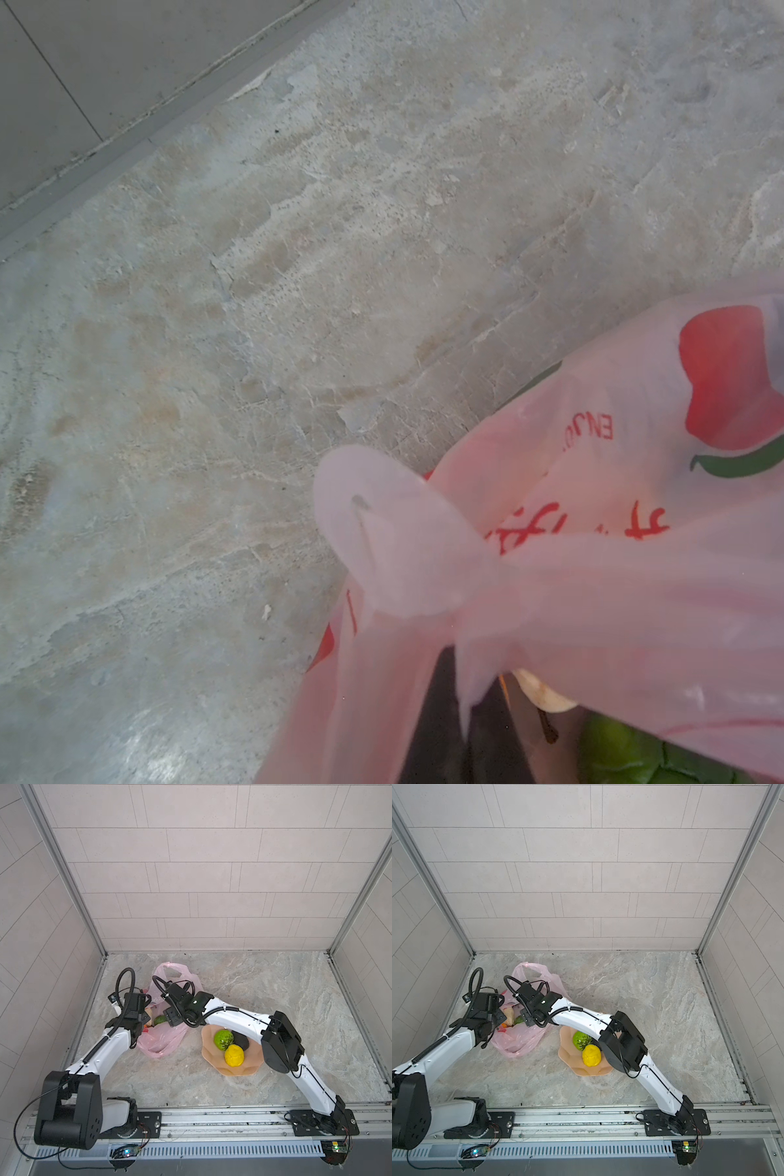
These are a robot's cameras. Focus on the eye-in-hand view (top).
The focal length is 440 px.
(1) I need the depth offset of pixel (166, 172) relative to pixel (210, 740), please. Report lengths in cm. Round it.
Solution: Something like 6 centimetres.
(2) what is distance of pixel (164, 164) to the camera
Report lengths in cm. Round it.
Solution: Looks like 22 centimetres.
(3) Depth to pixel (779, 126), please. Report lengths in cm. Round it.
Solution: It's 25 centimetres away.
